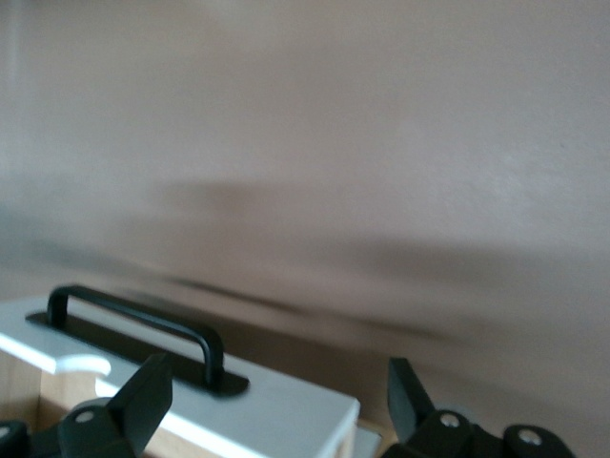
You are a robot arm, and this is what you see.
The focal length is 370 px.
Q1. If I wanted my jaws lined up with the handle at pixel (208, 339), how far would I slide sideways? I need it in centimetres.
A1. Something like 5.2cm to the left.

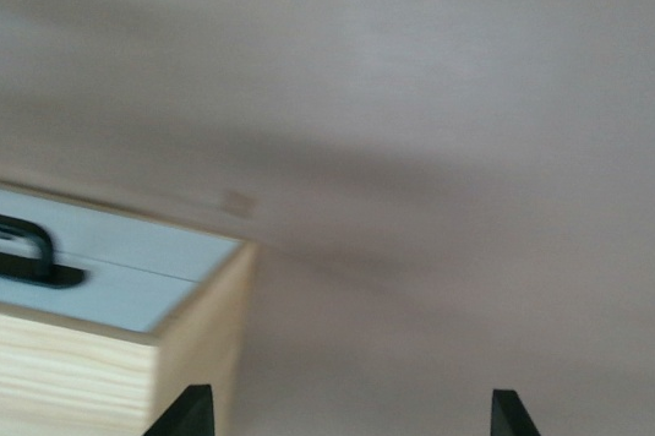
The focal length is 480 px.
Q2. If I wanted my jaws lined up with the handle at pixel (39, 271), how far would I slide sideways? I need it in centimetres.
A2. Something like 21.0cm to the left.

